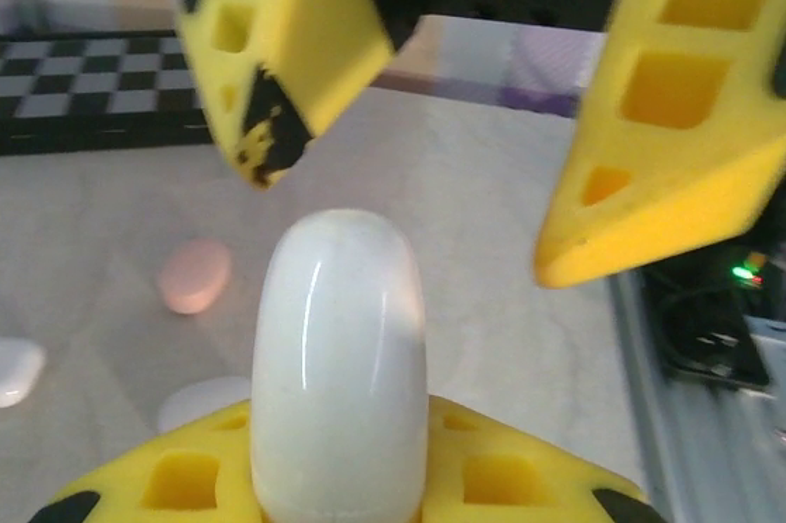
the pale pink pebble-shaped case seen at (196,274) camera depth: 38.5 centimetres
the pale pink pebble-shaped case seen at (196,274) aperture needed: 5.9 centimetres
